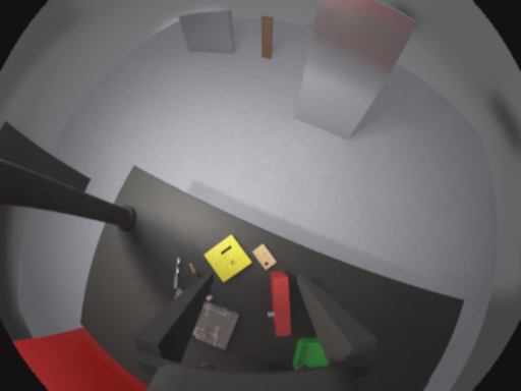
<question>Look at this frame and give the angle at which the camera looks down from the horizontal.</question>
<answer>About 73°</answer>
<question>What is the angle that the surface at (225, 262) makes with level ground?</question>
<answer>About 2°</answer>
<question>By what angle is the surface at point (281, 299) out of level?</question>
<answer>About 0°</answer>
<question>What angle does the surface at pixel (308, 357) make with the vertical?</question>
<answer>About 90°</answer>
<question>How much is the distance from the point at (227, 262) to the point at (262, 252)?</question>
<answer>About 10 centimetres</answer>
